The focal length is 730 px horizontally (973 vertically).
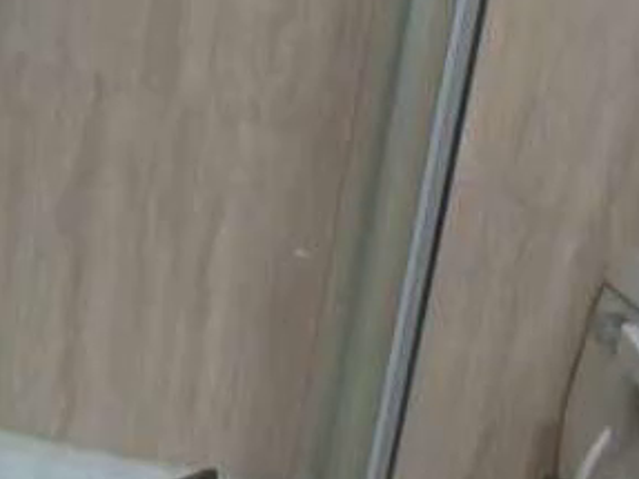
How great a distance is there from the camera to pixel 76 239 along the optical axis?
3.713 ft

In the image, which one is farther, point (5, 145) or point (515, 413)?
point (515, 413)

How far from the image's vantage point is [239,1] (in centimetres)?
110.8

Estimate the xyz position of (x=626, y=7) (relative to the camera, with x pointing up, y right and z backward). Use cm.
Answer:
(28.4, 50.2, -117.1)

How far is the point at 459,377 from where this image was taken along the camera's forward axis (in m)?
1.227

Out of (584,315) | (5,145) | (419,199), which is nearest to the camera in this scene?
(419,199)

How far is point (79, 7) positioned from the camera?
108.7 centimetres

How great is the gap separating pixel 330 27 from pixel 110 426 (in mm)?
589

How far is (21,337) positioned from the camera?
114.4 cm

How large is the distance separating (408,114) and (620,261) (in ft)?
1.684

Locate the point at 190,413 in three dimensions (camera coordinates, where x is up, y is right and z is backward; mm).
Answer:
(-210, -207, -1180)

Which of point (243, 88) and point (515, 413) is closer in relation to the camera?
point (243, 88)

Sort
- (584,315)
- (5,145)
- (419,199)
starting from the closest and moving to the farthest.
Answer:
(419,199)
(5,145)
(584,315)

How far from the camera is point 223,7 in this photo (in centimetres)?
110.7

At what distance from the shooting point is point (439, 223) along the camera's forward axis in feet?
2.590

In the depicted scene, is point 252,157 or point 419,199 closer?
point 419,199

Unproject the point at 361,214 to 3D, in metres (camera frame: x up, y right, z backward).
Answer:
(0.028, 0.064, -1.091)

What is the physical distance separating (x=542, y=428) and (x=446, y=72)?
671 millimetres

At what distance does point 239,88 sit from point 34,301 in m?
0.402

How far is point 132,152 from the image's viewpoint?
112.2 centimetres

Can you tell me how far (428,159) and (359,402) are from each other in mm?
262

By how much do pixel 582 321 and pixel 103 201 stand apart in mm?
801

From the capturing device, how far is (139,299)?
1.151 meters
